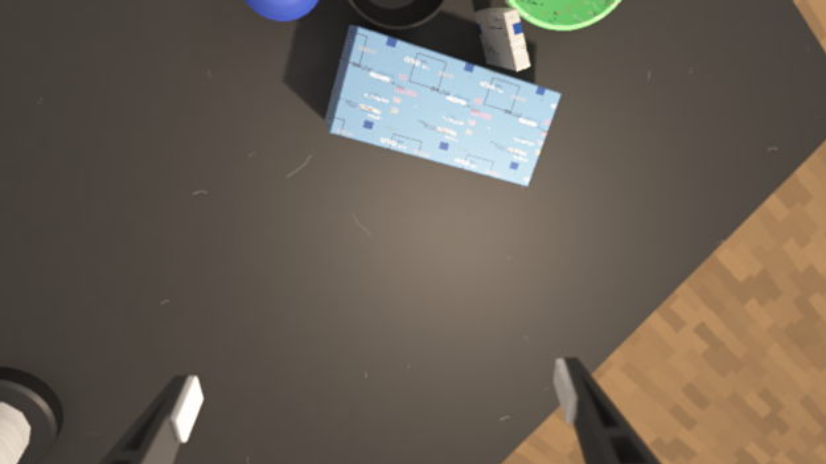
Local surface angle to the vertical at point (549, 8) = 46 degrees
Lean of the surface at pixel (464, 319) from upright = 90 degrees
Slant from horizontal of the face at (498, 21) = 90 degrees
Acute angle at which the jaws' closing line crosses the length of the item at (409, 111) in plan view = 20 degrees
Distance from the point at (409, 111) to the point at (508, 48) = 7.9 cm
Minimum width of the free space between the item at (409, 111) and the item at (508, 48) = 0.5 cm
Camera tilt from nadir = 23 degrees
